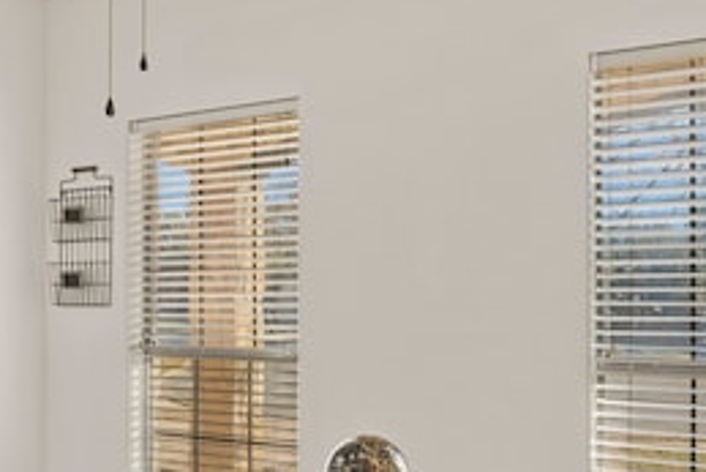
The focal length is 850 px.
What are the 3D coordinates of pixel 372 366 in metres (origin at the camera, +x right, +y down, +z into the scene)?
(0.07, 0.49, 3.08)

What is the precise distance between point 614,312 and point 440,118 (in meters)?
0.89

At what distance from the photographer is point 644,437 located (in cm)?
268

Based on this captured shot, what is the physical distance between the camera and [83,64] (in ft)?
12.8

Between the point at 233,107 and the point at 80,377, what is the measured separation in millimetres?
1424

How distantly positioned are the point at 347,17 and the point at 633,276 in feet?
4.64

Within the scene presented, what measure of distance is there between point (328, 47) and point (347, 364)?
1198mm

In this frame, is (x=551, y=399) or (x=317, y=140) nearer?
(x=551, y=399)

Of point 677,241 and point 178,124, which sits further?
point 178,124

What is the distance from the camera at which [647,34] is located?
8.97ft

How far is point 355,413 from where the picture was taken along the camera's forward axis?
310 centimetres

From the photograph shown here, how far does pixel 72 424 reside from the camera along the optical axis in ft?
12.4

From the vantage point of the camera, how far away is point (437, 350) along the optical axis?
2.97 metres

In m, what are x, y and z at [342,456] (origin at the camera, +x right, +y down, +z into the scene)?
(-0.03, 0.53, 1.98)

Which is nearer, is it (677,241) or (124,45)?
(677,241)

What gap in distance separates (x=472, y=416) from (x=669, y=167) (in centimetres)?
102

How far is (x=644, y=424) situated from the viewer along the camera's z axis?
2679mm

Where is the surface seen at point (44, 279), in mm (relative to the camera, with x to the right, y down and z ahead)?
(-1455, 210, 3921)

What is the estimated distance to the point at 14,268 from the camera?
379 centimetres

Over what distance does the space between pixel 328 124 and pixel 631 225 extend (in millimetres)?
1164

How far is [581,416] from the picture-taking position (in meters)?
2.72
